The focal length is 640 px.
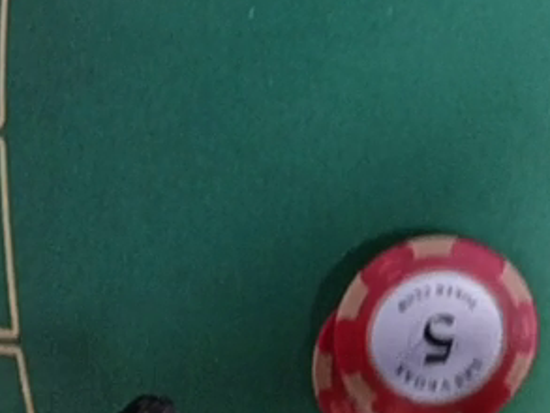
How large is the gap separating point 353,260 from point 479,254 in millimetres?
25

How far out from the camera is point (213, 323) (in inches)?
5.09

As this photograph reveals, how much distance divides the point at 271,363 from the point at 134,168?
48mm

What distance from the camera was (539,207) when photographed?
0.398 ft

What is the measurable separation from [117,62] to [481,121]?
0.075 metres

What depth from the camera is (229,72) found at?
0.126 m

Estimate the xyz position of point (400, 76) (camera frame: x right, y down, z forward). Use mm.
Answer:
(25, -26, 123)

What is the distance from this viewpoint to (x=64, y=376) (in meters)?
0.133

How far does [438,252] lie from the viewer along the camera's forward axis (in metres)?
0.118

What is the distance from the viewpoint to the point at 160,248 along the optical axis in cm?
12.9

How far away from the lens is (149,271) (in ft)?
0.426

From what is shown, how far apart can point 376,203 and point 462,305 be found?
1.02 inches

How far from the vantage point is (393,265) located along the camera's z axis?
4.67 inches

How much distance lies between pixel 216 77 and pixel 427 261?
0.055m

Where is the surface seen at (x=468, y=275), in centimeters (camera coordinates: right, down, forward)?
(3.6, 1.4, 11.8)

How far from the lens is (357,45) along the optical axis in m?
0.123

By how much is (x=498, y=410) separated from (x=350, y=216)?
4.9cm

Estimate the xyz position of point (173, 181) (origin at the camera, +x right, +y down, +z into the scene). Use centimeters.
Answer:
(-2.0, -0.5, 12.8)
